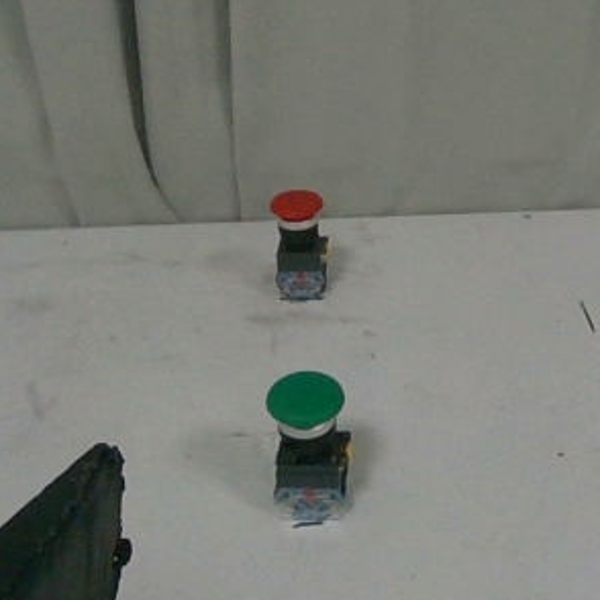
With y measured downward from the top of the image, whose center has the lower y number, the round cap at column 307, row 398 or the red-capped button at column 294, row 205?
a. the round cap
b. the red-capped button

b

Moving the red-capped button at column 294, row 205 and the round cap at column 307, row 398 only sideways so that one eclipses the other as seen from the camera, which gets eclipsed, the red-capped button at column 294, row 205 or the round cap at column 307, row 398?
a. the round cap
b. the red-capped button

b

